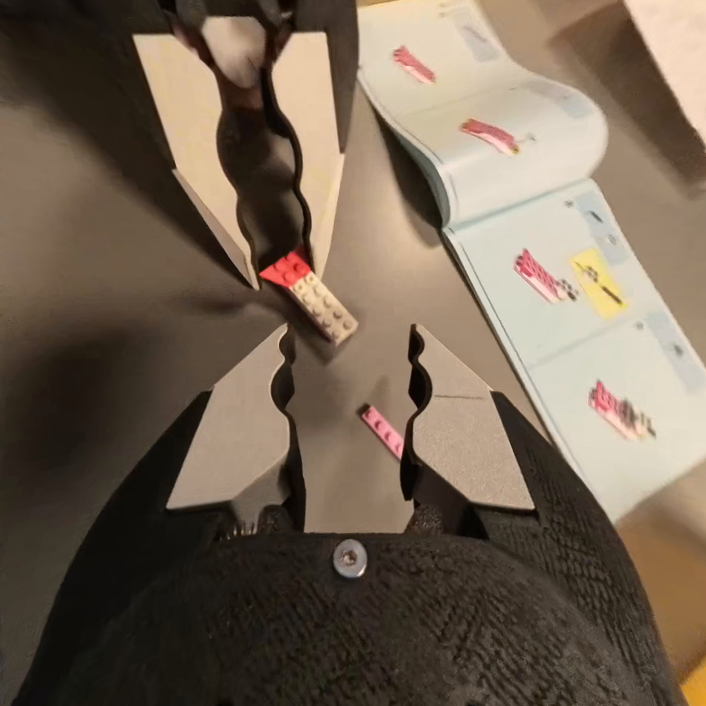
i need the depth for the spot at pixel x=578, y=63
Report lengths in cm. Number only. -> 24.3
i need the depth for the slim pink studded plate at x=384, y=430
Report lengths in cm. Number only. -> 16.1
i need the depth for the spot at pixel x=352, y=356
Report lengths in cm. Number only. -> 17.2
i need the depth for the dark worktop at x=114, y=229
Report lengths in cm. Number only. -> 16.9
